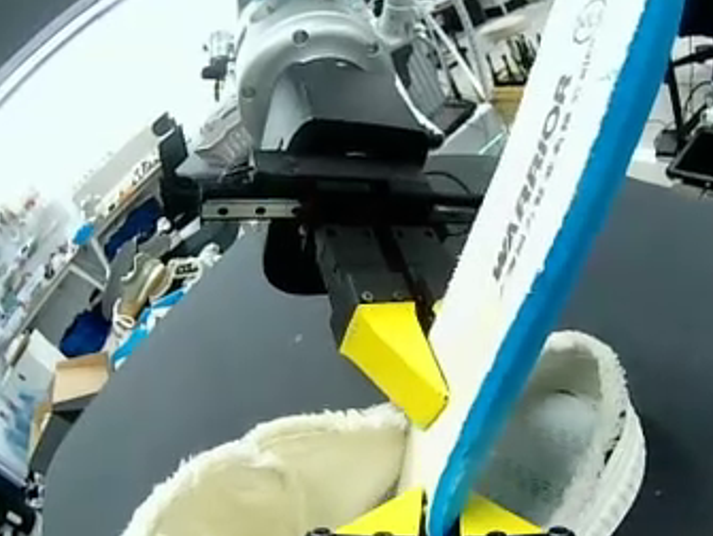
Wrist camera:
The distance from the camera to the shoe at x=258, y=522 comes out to 12 centimeters.
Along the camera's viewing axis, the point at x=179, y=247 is 131 centimeters out.
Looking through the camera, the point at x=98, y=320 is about 373 centimeters away.
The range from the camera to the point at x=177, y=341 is 51 centimeters.
